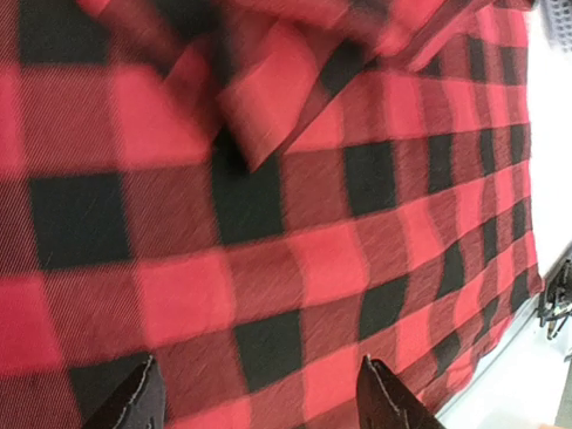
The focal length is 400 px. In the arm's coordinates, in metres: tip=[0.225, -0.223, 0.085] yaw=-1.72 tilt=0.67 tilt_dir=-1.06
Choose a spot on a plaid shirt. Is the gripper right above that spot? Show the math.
Plaid shirt: at (217, 136)
Going straight down, the gripper lands at: (165, 300)
Gap right in the picture ≈ 0.026 m
Gap up in the picture ≈ 0.068 m
Picture right, in the arm's axes = (cos(yaw), sin(yaw)) = (cos(-1.72), sin(-1.72)) = (-0.149, -0.989)
Picture up, in the arm's axes = (-sin(yaw), cos(yaw)) = (0.989, -0.149)
Move = gap right · picture right + gap up · picture up = 0.026 · (-0.149, -0.989) + 0.068 · (0.989, -0.149) = (0.063, -0.036) m
Target = tip + move = (0.225, -0.223) + (0.063, -0.036) = (0.288, -0.259) m
Distance to move = √(0.063² + (-0.036)²) = 0.073 m
Lined up (within 0.02 m)? 0.073 ≥ 0.02, so no
